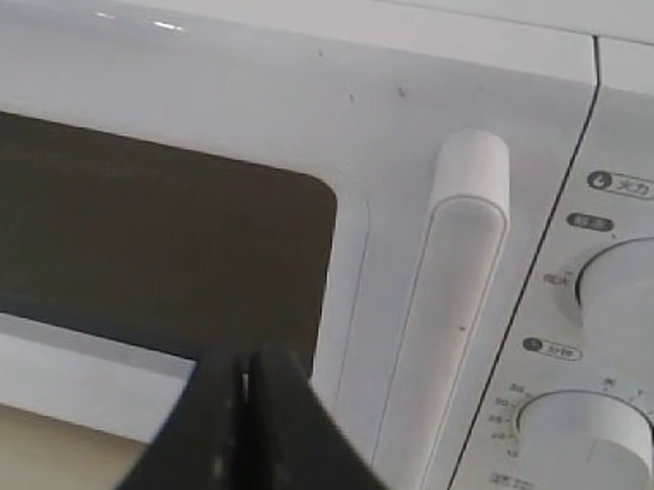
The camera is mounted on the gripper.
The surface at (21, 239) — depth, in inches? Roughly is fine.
13 inches
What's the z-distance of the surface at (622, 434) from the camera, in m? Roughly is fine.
0.31 metres
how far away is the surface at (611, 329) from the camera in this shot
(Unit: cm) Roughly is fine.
27 centimetres
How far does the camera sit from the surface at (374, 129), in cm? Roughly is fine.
26 centimetres
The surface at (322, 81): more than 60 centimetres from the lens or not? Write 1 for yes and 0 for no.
0
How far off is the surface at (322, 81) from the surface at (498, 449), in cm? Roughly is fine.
18 centimetres
